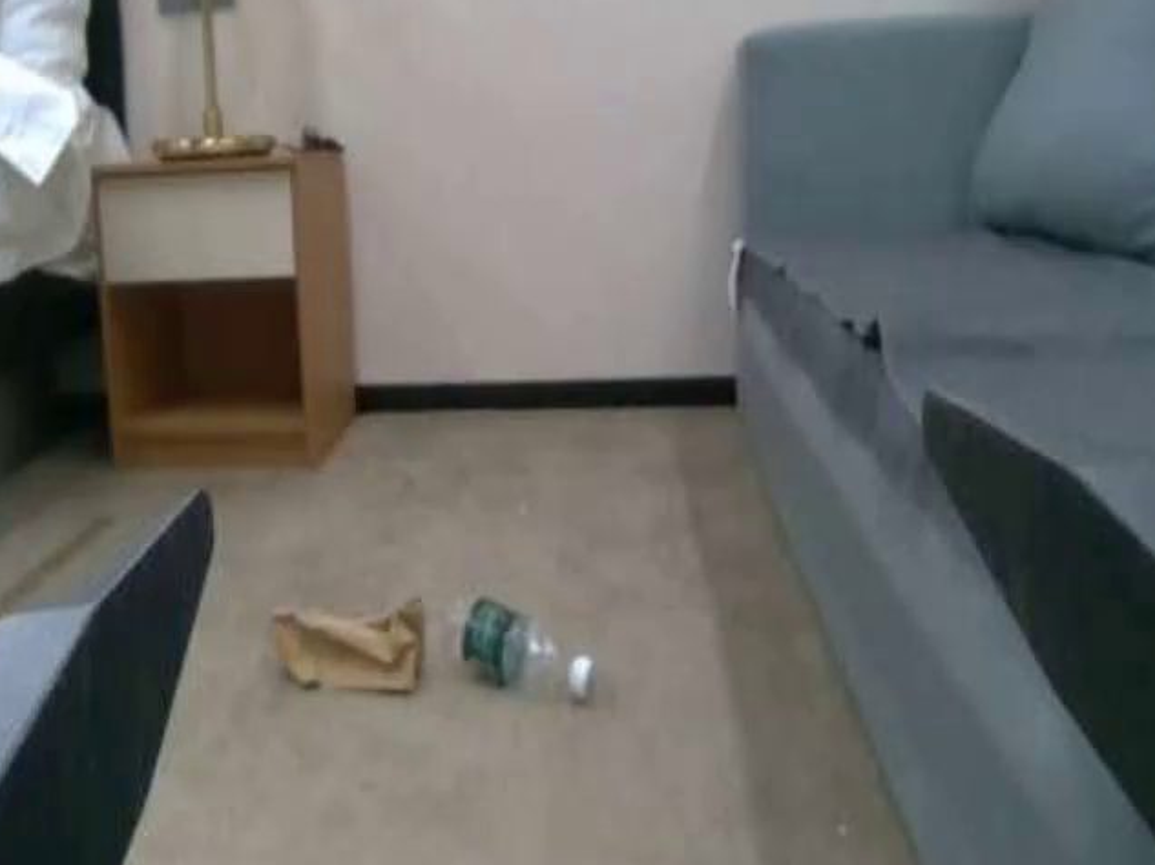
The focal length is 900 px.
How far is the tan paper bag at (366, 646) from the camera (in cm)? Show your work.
Actual span ≈ 16.9 cm
Edge pixels: (276, 646), (422, 646)
Span in the image = 422 - 276 = 146 px
Depth = focal length · actual span / span in the image = 900 · 16.9 / 146 = 104.2 cm
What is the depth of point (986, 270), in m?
1.069
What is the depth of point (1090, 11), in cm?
127.7
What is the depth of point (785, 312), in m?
1.105
